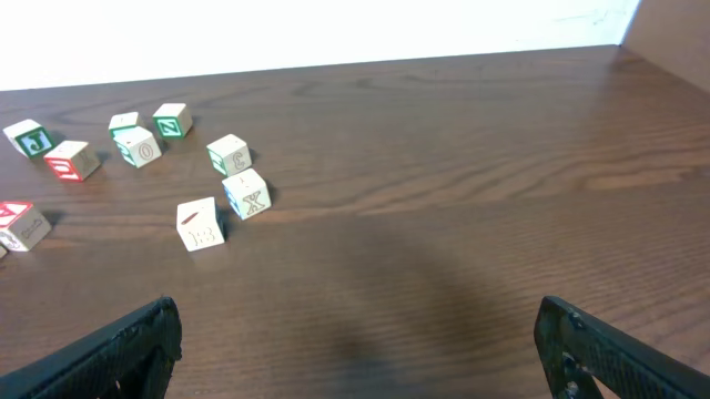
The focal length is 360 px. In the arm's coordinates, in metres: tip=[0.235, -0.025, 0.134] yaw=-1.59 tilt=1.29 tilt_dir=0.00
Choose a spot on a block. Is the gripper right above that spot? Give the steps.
Block: at (201, 233)
Where the gripper would land: below the image
Gap right in the image ≈ -0.131 m
Gap up in the image ≈ 0.154 m
Image right, in the arm's axes = (cos(yaw), sin(yaw)) = (cos(-1.59), sin(-1.59)) = (-0.019, -1.000)
Image up, in the arm's axes = (-sin(yaw), cos(yaw)) = (1.000, -0.019)
Move = gap right * image right + gap up * image up = -0.131 * (-0.019, -1.000) + 0.154 * (1.000, -0.019) = (0.156, 0.128) m
Goal = tip + move = (0.235, -0.025) + (0.156, 0.128) = (0.391, 0.103) m
Length of the move = sqrt(0.156^2 + 0.128^2) = 0.202 m
Lined up (within 0.02 m)? 0.202 >= 0.02, so no
